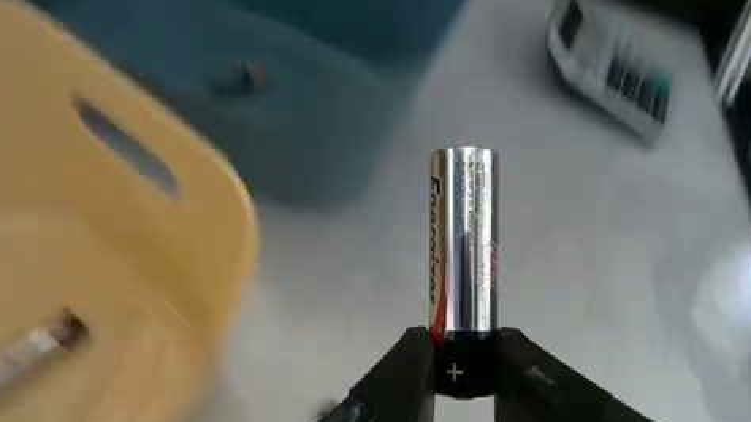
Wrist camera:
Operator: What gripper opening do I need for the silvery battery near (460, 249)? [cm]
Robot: Approximately 1.4 centimeters.
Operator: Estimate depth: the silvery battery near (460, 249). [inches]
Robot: 4.3 inches.
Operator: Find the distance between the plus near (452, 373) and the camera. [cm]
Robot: I'd estimate 10.2 centimeters.
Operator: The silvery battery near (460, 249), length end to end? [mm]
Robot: Maybe 54 millimeters.
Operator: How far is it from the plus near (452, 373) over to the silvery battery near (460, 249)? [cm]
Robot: My estimate is 2.6 centimeters.
